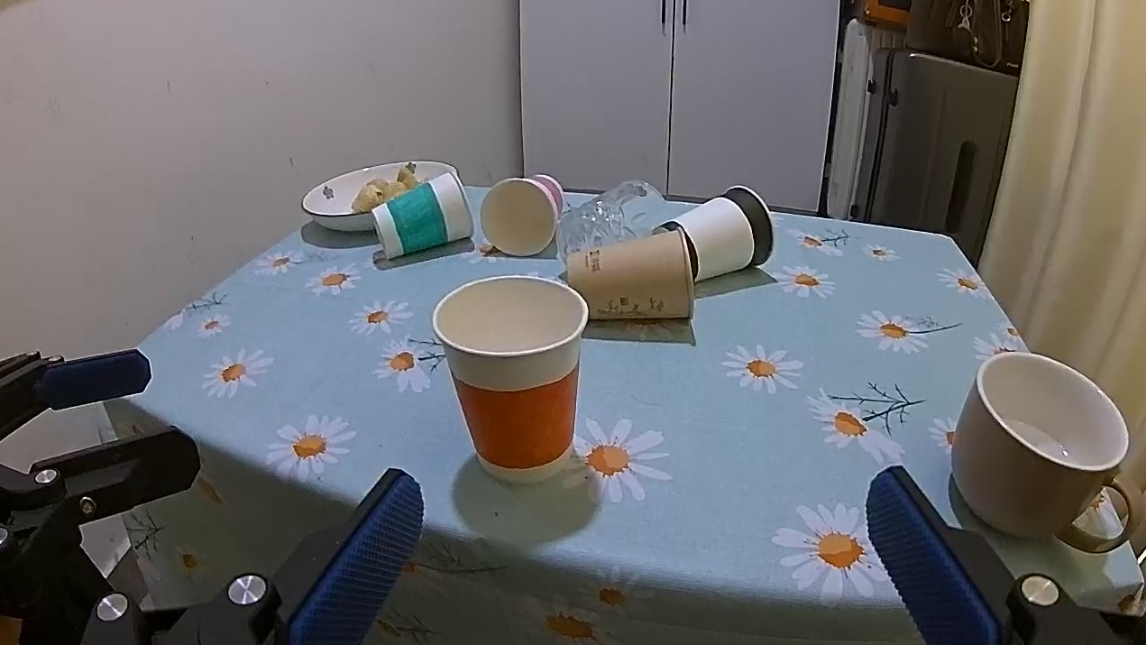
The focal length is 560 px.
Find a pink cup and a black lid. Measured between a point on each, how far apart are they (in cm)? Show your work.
Pink cup: pixel (522, 216), depth ≈ 50.8 cm
Black lid: pixel (757, 221), depth ≈ 46.6 cm
Gap in the image plane ≈ 21.3 cm
Depth gap = 50.8 - 46.6 = 4.2 cm
Straight-line distance = sqrt(gap in the image plane^2 + depth gap^2) = sqrt(21.3^2 + 4.2^2) = 21.7 cm
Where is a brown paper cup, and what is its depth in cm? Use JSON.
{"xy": [635, 284], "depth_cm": 39.1}
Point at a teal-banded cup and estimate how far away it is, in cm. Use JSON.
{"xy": [423, 216], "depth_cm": 49.9}
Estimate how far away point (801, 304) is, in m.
0.455
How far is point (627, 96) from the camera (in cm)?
166.0
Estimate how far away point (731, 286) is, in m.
0.481
